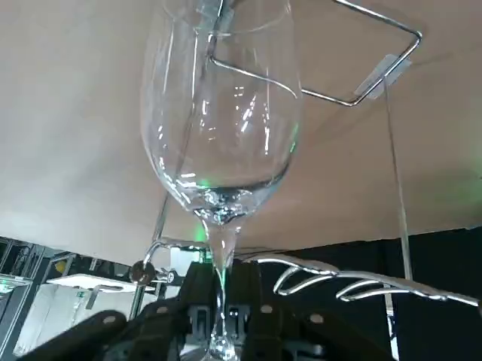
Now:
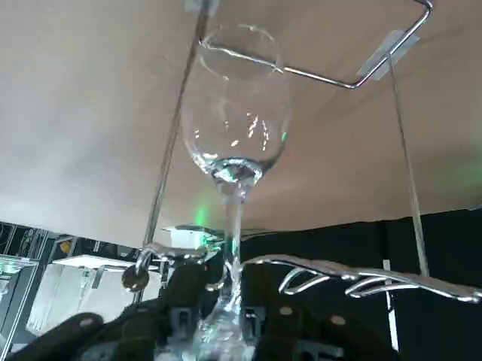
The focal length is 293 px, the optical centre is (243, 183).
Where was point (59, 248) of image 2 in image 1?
[54, 268]
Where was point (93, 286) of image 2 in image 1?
[87, 307]
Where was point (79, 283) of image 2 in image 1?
[72, 304]
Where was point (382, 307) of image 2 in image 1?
[383, 330]
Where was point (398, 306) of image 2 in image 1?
[399, 329]
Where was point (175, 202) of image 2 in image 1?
[177, 218]
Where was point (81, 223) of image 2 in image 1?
[81, 239]
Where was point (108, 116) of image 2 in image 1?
[119, 130]
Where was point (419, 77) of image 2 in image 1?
[412, 98]
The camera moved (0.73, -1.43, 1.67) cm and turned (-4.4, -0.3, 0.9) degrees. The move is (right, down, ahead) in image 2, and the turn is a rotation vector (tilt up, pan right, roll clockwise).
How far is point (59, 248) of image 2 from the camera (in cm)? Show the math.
In image 1: (54, 268)
Lens distortion: small
Corrected for the turn = (54, 268) rotated by (4.4, 0.3, -0.9) degrees = (61, 247)
Disparity in x = 61 − 59 = 2 px, too small to triangulate
Depth by eye ≈ 412.4 cm
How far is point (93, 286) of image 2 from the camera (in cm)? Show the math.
In image 1: (87, 307)
Lens distortion: small
Corrected for the turn = (87, 307) rotated by (4.4, 0.3, -0.9) degrees = (95, 283)
Disparity in y = 283 − 286 = -3 px, too small to triangulate
Depth by eye ≈ 270.4 cm
